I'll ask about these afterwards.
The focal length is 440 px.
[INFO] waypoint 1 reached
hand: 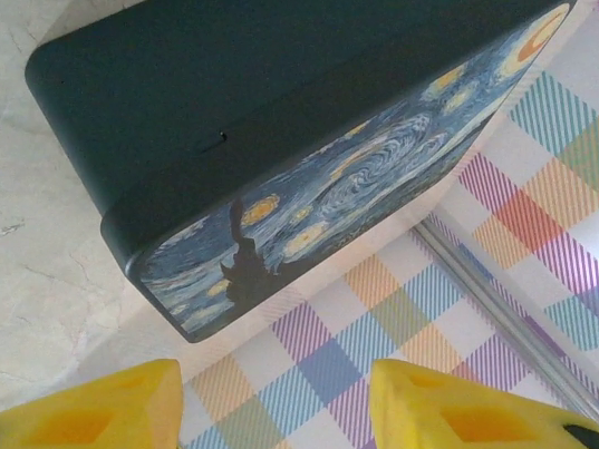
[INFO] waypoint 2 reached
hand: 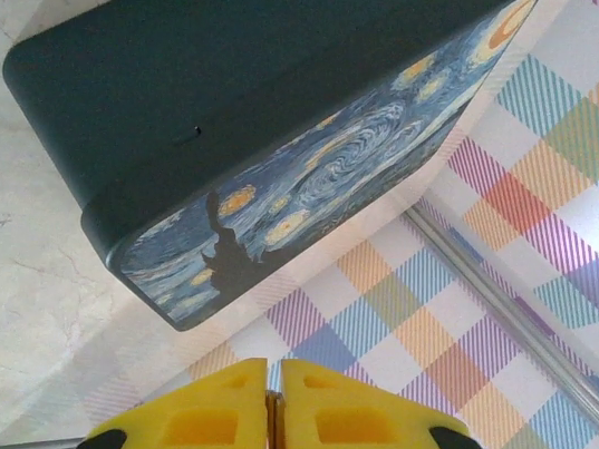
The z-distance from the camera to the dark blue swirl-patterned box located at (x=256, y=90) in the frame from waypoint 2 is 4.8 inches.
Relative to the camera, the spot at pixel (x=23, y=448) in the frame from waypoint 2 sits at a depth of 18.5 inches.
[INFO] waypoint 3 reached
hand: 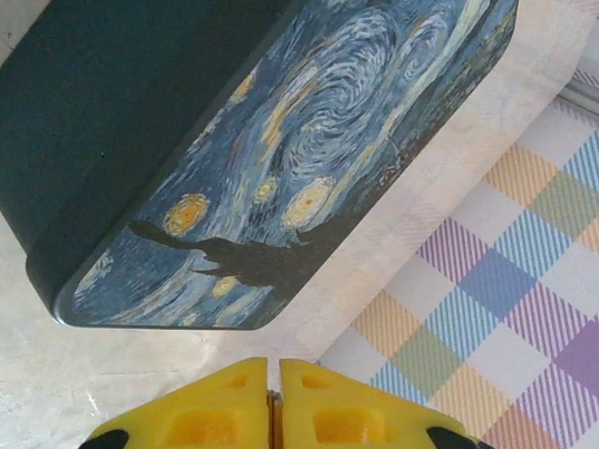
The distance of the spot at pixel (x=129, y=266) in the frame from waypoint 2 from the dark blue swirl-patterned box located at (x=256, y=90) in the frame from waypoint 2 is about 2.4 inches.
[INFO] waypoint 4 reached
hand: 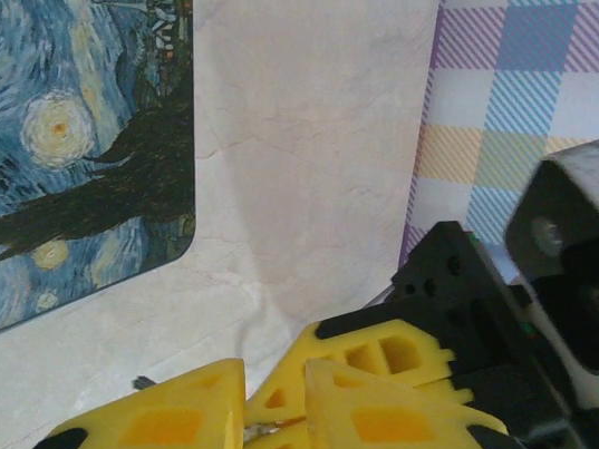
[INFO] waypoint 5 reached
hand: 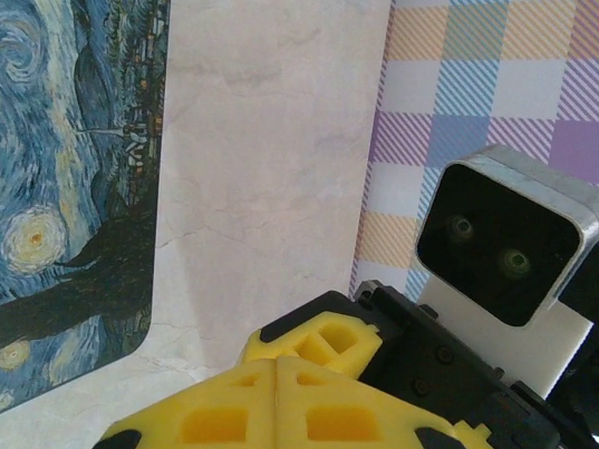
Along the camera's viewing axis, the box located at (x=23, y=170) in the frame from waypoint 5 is 5.4 inches out.
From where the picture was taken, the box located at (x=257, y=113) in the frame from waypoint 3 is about 4.0 inches away.
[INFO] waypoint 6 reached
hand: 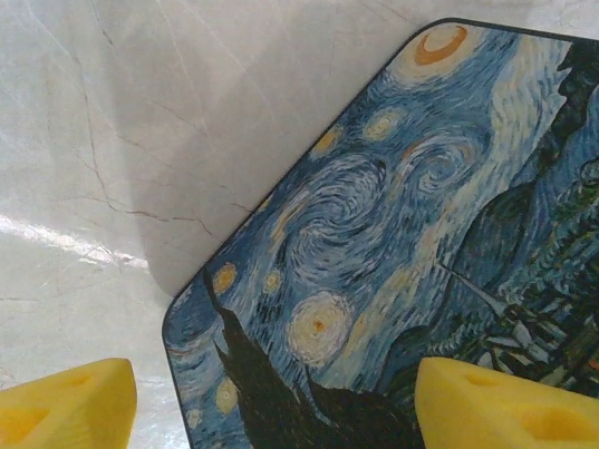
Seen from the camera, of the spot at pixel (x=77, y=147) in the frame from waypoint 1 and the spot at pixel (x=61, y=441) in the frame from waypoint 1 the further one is the spot at pixel (x=77, y=147) in the frame from waypoint 1.
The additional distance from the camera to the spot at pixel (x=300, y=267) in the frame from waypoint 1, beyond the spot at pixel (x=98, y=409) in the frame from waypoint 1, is 5.8 inches.
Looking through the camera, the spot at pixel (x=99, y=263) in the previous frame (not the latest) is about 6.8 inches away.
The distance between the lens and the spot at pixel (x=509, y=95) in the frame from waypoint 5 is 26.9 inches.
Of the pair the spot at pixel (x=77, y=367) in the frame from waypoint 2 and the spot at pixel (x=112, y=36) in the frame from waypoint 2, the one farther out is the spot at pixel (x=77, y=367) in the frame from waypoint 2.
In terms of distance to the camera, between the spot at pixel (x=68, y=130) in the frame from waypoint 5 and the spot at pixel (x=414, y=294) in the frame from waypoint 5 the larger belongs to the spot at pixel (x=414, y=294) in the frame from waypoint 5.
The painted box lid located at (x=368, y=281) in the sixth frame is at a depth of 5.0 inches.
